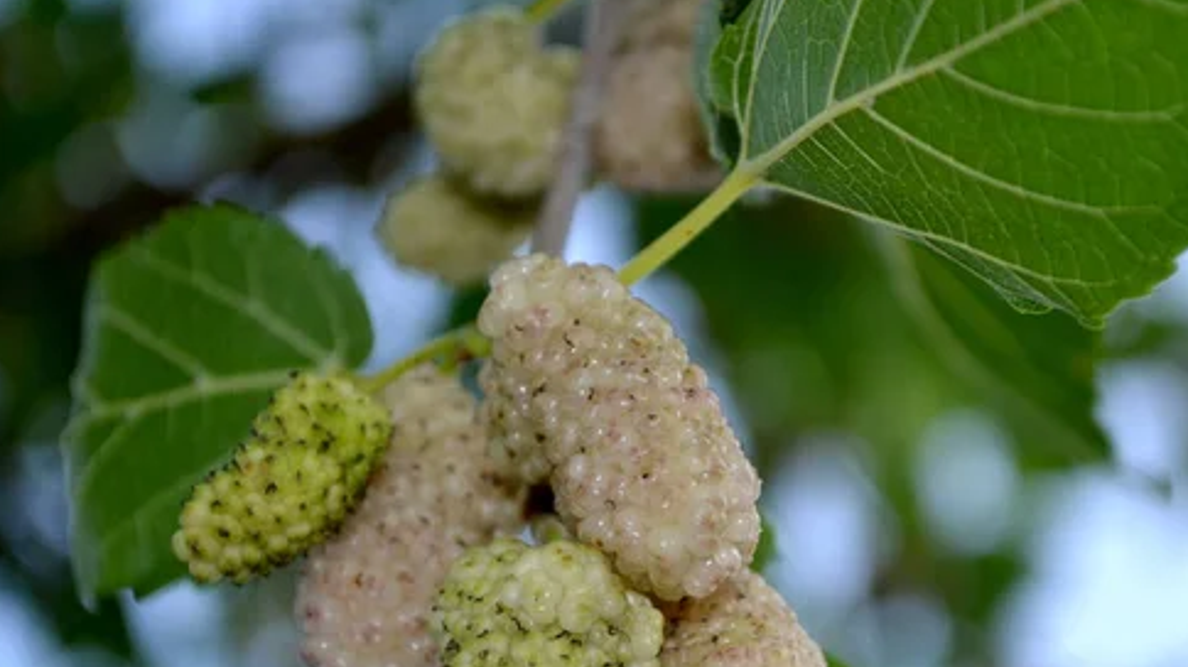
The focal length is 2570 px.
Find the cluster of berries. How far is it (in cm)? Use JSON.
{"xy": [504, 594], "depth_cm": 15.7}
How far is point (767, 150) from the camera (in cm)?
17.5
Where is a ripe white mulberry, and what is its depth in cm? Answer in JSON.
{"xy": [401, 552], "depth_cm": 17.5}
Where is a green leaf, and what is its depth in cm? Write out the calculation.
Position in the image: (187, 373)
Edge pixels: (79, 584), (276, 221)
Size in the image = √((276 − 79)² + (584 − 221)²) = 413 px
Actual size ≈ 3.3 cm
Distance = focal length × actual size / size in the image = 2570 × 3.3 / 413 = 20.5 cm
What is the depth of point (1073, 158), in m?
0.15
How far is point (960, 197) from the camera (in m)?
0.16
